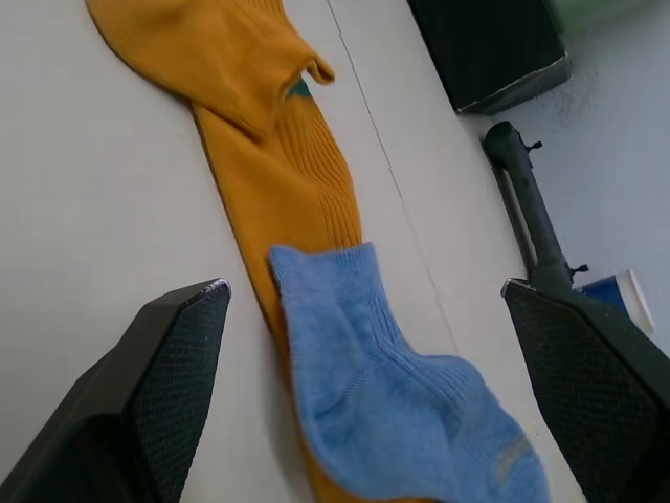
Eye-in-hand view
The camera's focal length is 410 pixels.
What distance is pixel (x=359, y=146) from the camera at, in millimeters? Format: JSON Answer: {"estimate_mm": 227}
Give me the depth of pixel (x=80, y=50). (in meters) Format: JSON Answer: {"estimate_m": 0.117}
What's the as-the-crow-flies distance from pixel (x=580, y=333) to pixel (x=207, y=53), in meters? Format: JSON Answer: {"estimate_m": 0.137}
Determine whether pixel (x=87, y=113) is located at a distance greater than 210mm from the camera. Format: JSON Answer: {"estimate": false}
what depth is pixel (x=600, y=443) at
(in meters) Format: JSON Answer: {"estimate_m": 0.067}
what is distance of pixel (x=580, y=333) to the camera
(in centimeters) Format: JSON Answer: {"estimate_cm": 7.2}
